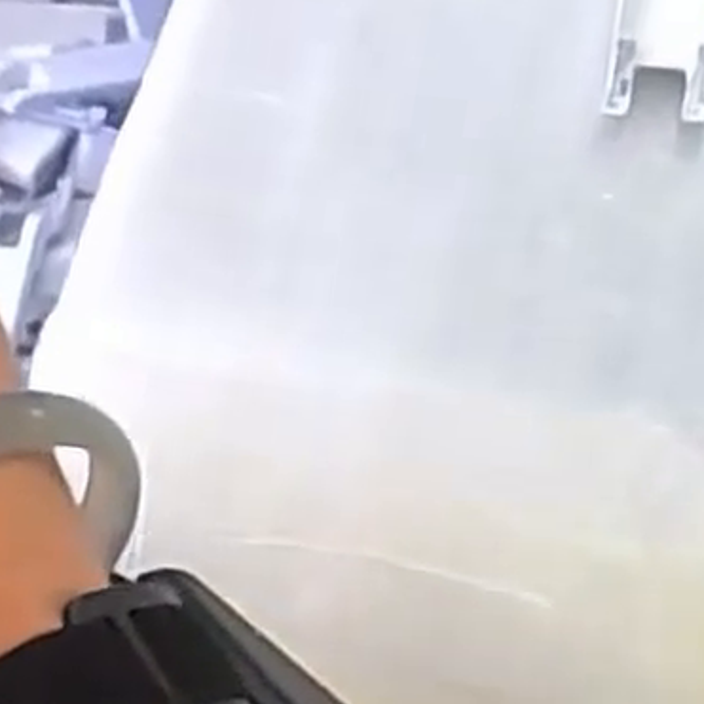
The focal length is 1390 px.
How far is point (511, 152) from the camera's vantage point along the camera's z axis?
1.698 ft

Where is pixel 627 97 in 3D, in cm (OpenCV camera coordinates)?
(10.3, -9.6, 51.9)

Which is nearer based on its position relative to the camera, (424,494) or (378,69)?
(424,494)

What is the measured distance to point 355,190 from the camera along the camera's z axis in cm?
51.8

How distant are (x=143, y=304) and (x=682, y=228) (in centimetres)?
19.6

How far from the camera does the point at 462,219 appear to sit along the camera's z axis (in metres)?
0.508

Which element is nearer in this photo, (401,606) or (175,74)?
(401,606)

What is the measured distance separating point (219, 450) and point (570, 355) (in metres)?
0.126

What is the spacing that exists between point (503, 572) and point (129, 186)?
202 mm

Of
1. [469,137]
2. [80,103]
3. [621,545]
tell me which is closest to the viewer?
[621,545]

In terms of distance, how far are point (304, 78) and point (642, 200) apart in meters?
0.138

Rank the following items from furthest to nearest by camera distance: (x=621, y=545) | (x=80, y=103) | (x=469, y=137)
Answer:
1. (x=80, y=103)
2. (x=469, y=137)
3. (x=621, y=545)

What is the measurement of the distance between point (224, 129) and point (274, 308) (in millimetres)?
83

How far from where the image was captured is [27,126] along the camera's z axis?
2.548 ft

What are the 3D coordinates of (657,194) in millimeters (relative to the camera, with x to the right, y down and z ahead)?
(113, -58, 508)

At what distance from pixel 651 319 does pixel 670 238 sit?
33mm

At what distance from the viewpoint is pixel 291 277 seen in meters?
0.505

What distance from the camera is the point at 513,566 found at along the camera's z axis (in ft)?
1.517

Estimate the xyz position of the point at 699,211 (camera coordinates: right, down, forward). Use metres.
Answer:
(0.128, -0.052, 0.503)

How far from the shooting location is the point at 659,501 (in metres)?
0.462

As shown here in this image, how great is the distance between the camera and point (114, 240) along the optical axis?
20.39 inches

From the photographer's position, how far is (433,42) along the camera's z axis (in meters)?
0.539

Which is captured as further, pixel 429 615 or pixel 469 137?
pixel 469 137
